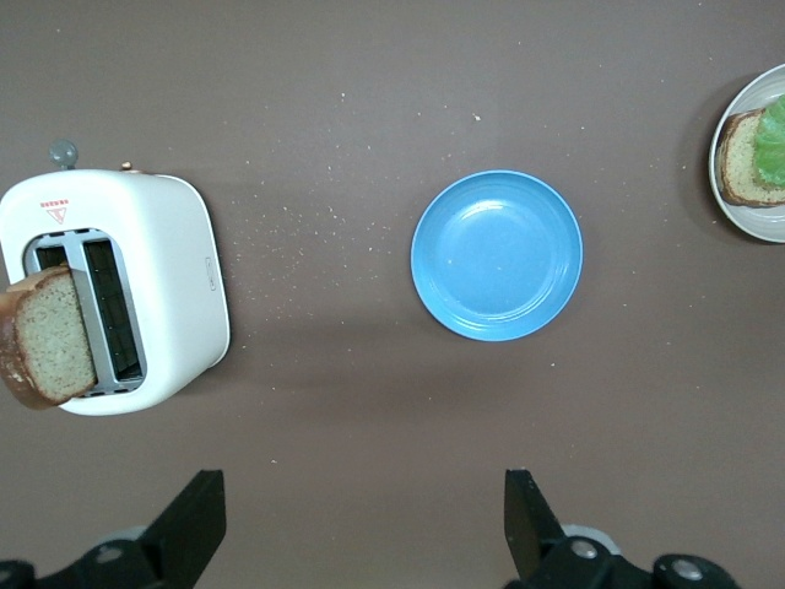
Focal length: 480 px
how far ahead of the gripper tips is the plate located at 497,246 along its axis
about 40.8 centimetres
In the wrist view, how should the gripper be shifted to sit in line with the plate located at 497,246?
12.9 centimetres right, then 9.0 centimetres up
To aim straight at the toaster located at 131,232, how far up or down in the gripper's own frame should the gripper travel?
9.8 centimetres up
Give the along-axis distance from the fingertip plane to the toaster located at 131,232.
about 25.2 centimetres
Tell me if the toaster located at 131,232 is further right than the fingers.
no
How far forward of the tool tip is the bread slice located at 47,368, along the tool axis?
about 20.8 centimetres
